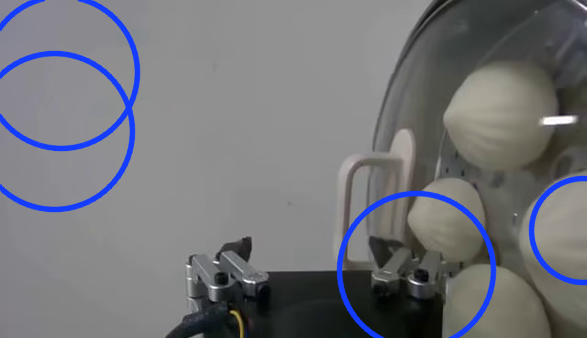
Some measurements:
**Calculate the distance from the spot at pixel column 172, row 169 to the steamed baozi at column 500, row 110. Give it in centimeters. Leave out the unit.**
46.6

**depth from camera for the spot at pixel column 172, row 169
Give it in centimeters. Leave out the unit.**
51.1

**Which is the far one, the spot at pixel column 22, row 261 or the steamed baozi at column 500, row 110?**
spot at pixel column 22, row 261

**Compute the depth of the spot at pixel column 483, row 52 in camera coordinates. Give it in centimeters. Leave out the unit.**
23.9

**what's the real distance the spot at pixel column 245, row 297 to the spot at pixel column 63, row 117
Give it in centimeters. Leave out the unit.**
54.1

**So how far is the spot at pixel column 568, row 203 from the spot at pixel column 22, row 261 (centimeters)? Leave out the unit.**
74.7

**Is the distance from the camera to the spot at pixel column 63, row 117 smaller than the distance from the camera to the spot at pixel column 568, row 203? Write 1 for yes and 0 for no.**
0

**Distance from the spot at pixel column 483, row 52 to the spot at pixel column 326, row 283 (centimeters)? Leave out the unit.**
21.9

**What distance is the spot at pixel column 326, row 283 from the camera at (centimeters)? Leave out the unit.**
16.4

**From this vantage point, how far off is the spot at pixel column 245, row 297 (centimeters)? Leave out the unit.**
15.3

